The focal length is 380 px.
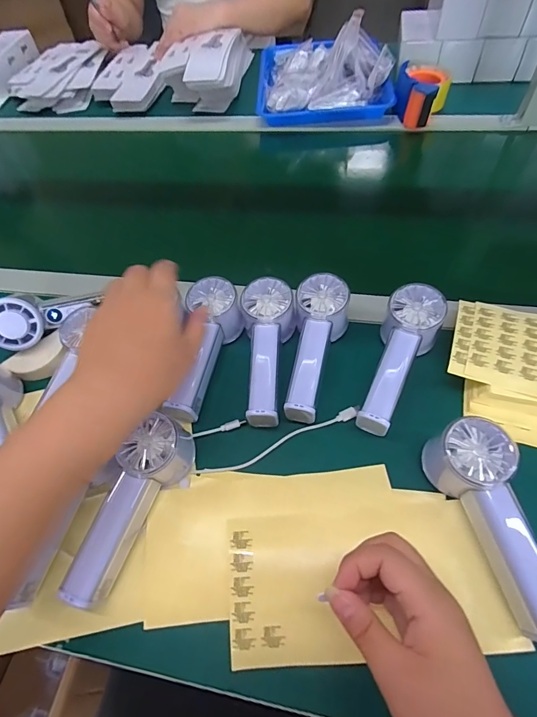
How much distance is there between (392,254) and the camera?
1.092 metres

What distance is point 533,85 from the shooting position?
60.1 centimetres

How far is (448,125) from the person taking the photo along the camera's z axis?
0.664 m

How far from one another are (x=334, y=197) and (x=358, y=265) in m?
0.209

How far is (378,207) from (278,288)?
788mm

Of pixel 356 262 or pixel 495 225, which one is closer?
pixel 495 225

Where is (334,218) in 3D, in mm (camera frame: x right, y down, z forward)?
(197, -416, 1138)

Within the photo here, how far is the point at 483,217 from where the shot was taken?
2.906ft

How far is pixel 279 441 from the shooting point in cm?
37.7

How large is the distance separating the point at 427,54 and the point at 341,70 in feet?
0.570

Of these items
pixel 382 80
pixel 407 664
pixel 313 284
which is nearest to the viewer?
pixel 407 664

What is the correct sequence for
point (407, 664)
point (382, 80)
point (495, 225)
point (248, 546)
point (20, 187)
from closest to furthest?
point (407, 664)
point (248, 546)
point (382, 80)
point (495, 225)
point (20, 187)

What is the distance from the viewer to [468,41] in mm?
685

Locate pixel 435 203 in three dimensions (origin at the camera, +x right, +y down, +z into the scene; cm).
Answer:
(42.5, -39.5, 97.5)

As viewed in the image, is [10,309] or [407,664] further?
[10,309]

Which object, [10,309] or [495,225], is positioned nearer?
[10,309]

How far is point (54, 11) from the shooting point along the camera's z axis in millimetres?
1500

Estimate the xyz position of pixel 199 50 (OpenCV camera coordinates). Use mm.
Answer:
(-134, -596, 742)

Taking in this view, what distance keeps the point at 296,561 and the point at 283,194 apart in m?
1.108

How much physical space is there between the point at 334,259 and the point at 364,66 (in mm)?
542

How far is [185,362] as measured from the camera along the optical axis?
0.308 metres

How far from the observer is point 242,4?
82.5 centimetres

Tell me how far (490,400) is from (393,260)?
2.673 feet
